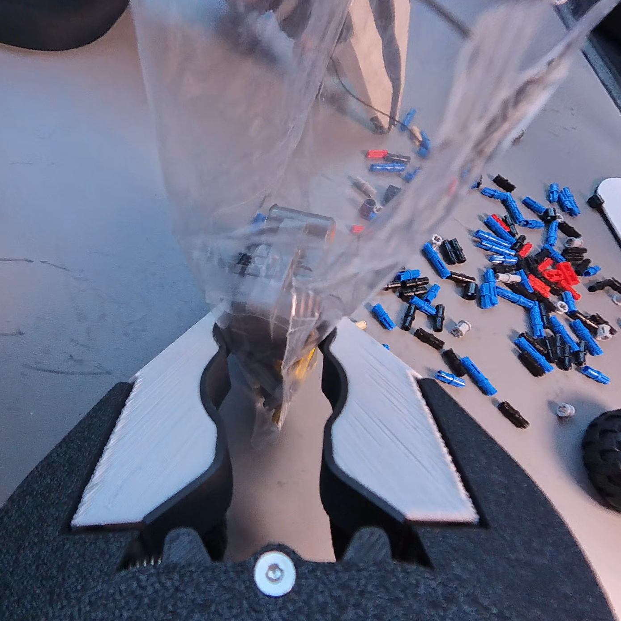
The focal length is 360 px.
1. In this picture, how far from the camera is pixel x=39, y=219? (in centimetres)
The camera is 17.1 cm from pixel x=39, y=219.
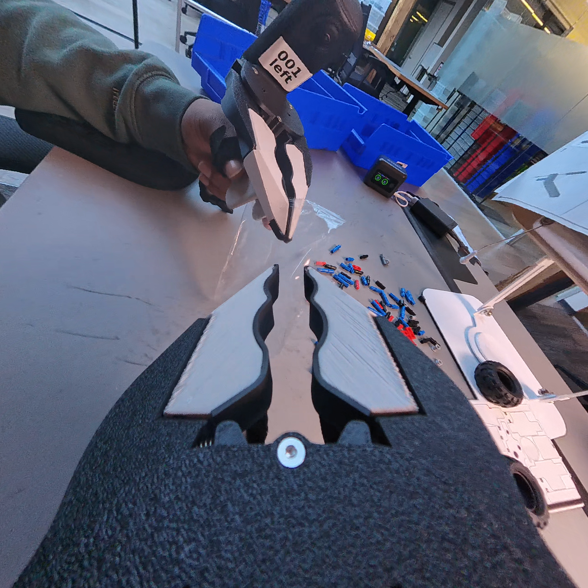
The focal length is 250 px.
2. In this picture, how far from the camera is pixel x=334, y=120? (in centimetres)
The camera is 51.2 cm from pixel x=334, y=120.
